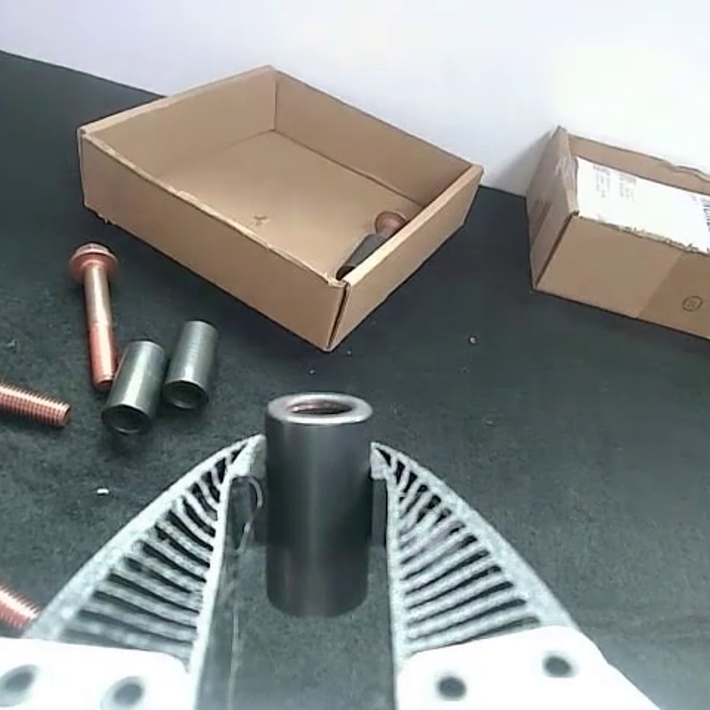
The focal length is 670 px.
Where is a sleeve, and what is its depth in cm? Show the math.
Pixel: (318, 511)
Edges: (318, 392), (318, 617)
Size in pixels = 617 - 392 = 225 px
Physical size ≈ 4.0 cm
Depth = focal length × physical size / size in pixels = 670 × 4.0 / 225 = 11.9 cm
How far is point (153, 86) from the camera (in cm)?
44.6
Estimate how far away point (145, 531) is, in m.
0.100
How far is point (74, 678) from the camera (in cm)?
7.3
